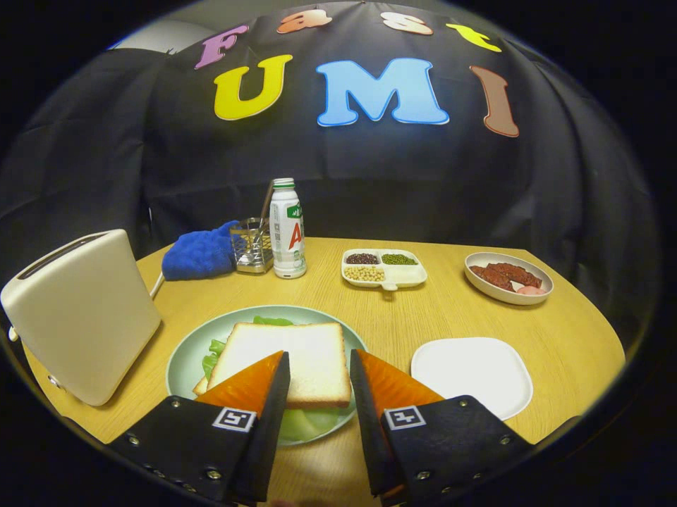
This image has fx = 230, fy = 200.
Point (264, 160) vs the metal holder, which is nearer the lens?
Should be the metal holder.
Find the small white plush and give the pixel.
No small white plush in view, so I can't say.
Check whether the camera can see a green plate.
yes
